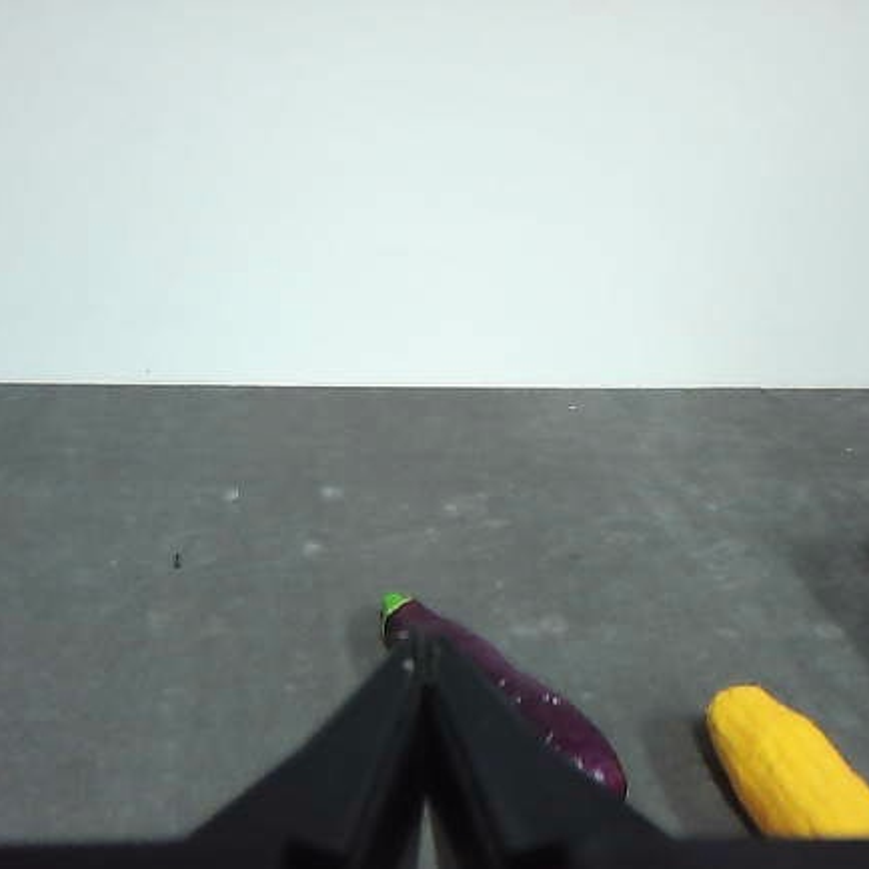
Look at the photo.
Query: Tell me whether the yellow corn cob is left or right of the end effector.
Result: right
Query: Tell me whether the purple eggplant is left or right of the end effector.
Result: right
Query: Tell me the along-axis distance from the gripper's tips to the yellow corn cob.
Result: about 0.169 metres
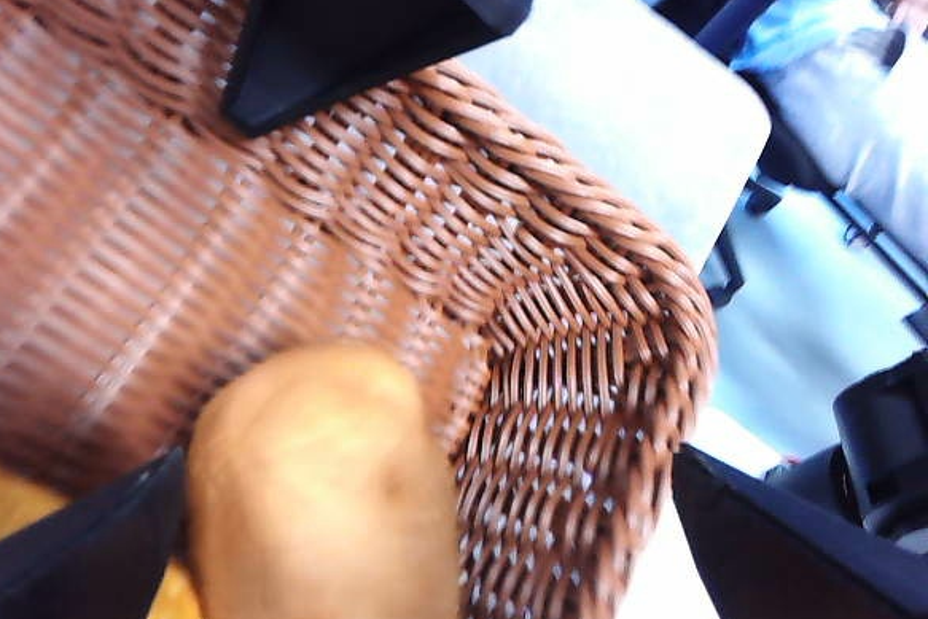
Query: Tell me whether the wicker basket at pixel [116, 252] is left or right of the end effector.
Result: left
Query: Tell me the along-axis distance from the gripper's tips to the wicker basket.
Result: about 0.088 metres
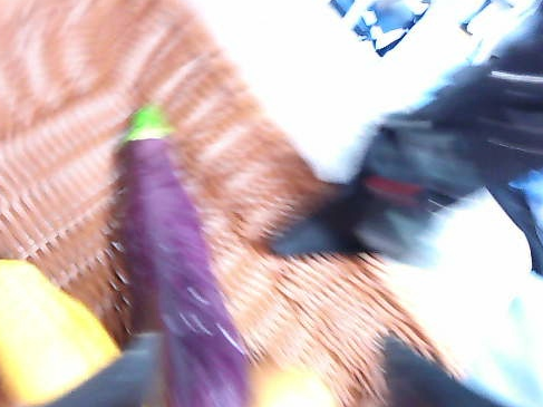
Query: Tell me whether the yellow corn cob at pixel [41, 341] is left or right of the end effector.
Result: left
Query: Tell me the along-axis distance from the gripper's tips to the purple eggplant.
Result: about 0.092 metres
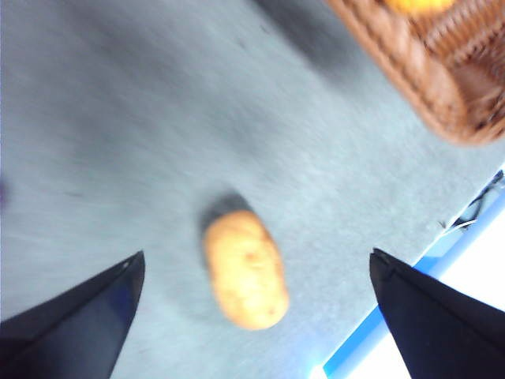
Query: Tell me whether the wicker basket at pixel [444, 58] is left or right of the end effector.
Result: right
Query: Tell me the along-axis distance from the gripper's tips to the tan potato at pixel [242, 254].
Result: about 0.122 metres
